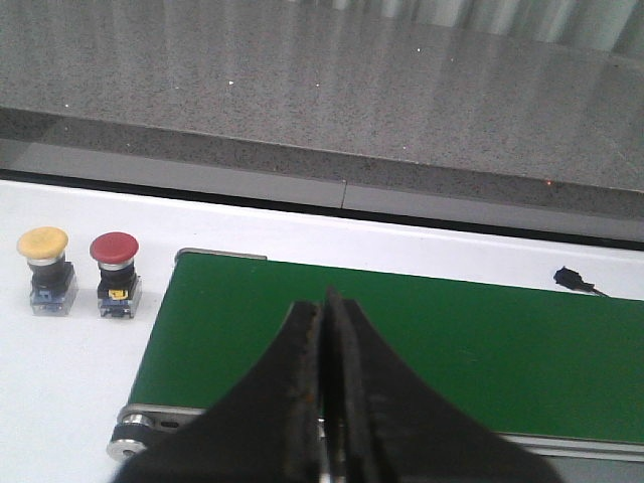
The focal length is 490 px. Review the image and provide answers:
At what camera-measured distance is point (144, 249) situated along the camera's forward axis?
532mm

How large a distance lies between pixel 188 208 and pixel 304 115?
186mm

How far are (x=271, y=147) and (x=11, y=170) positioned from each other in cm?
31.5

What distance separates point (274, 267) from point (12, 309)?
0.24 metres

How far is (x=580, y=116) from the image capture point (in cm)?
76.1

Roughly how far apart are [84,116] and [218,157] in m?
0.15

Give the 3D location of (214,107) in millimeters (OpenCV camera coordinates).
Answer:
(-133, -138, 609)

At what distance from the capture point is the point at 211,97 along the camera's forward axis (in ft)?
2.07

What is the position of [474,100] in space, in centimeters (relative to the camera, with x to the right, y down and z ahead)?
(23.0, -18.0, 75.1)

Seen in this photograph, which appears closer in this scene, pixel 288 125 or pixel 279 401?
pixel 279 401

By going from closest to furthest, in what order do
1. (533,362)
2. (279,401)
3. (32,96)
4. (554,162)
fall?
(279,401), (533,362), (32,96), (554,162)

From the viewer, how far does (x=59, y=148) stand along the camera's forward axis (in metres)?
0.57

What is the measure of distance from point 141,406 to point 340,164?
1.139ft

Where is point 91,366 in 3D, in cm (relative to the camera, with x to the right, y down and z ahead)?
(-19.1, 12.1, 41.0)

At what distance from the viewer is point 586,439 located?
1.146 ft

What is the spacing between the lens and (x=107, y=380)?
0.40 metres

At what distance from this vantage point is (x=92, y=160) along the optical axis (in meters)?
0.58

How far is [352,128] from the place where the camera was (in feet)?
2.03

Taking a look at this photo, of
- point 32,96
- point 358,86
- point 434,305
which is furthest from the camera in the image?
point 358,86

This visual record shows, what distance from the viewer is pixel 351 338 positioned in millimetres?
98

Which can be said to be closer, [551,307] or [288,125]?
[551,307]

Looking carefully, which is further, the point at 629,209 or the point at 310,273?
the point at 629,209

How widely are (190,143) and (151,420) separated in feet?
1.08
